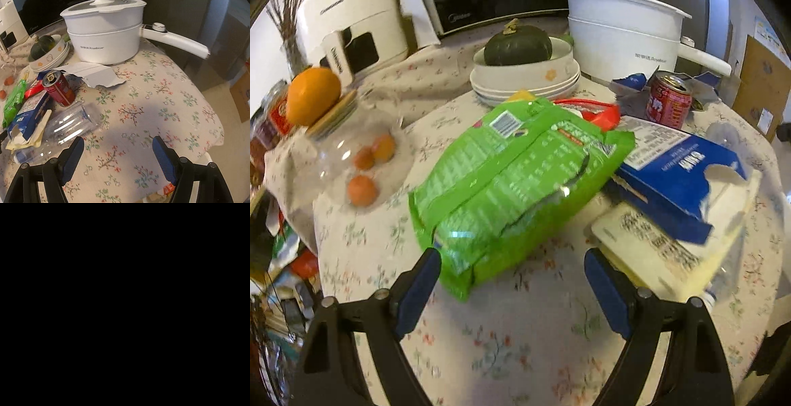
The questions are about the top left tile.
what depth is point (x=146, y=195) at
Measure in cm. Leave out the unit. Answer: 15.5
Point (x=107, y=122) and point (x=189, y=80): which one is nearer to the camera? Answer: point (x=107, y=122)
Is point (x=149, y=63) further back in the scene than point (x=172, y=45)? Return a boolean. Answer: True
Where along the depth axis is point (x=44, y=56), counting from the camera (cm)? Leave out the unit. Answer: 25.3
